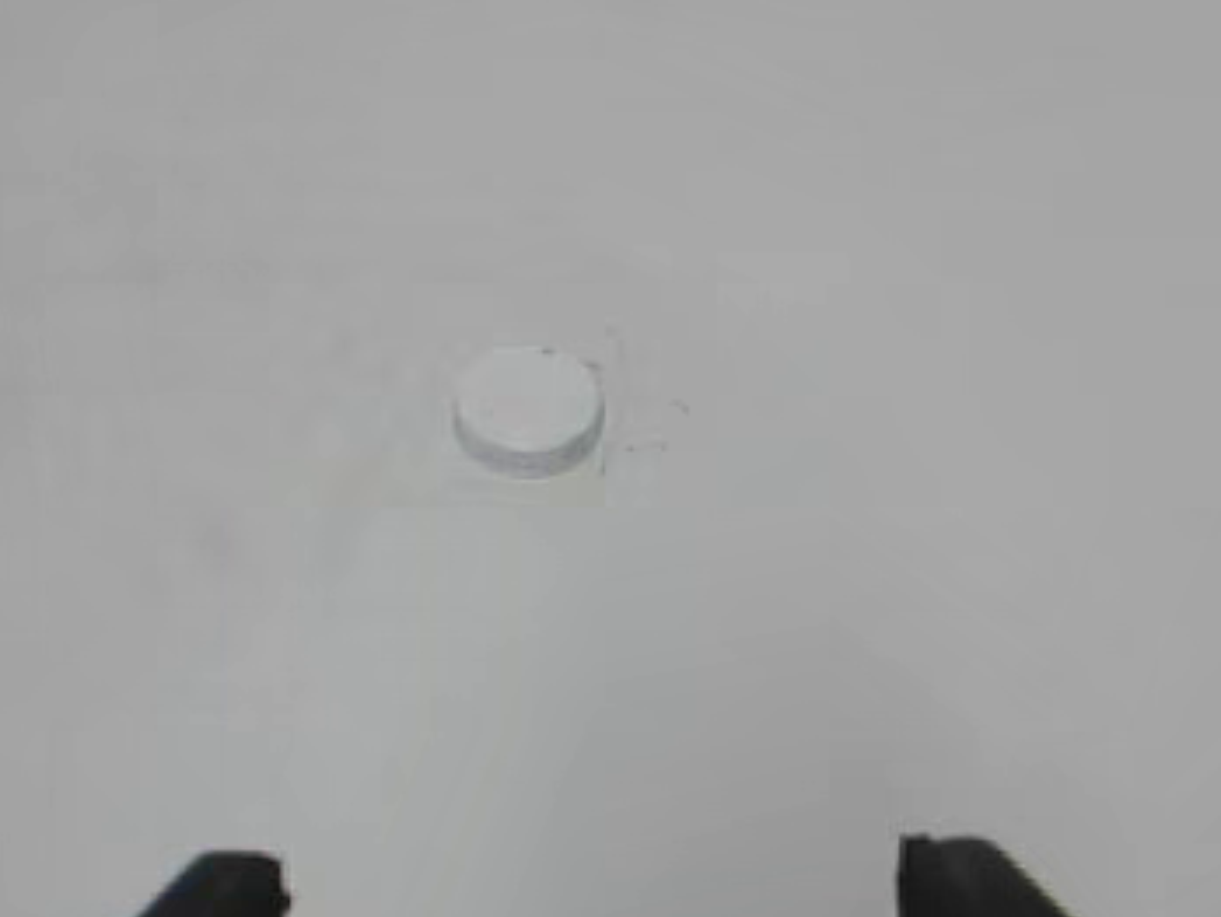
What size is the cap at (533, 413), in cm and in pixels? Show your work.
True size ≈ 3.9 cm
Opposite edges: (453, 413), (603, 413)
Size in pixels = 603 − 453 = 150 px
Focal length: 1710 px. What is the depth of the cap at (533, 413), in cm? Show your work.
Distance from the camera = focal length × true size / size in pixels = 1710 × 3.9 / 150 = 44.5 cm
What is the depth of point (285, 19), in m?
0.544
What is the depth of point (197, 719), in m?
0.389
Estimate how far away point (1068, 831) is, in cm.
38.6
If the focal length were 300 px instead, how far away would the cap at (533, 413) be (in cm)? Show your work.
Distance from the camera = focal length × true size / size in pixels = 300 × 3.9 / 150 = 7.8 cm
